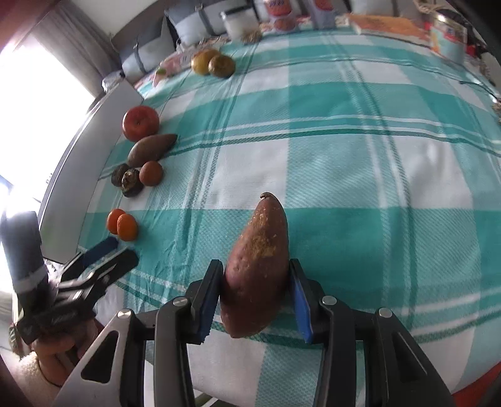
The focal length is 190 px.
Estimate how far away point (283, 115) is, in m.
0.187
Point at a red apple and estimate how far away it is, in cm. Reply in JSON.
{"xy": [141, 122], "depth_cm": 24.7}
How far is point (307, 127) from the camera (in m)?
0.171
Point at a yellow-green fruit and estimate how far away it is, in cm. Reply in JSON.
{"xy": [200, 59], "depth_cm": 28.1}
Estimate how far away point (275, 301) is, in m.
0.099
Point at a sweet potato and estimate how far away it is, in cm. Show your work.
Position in the image: (256, 271)
Edges: (227, 260), (287, 271)
Size in pixels = √((287 − 227)² + (271 − 260)²) = 61 px
Real size ≈ 3.4 cm
Distance from the camera = focal length × real size ÷ size in pixels = 190 × 3.4 ÷ 61 = 10.6 cm
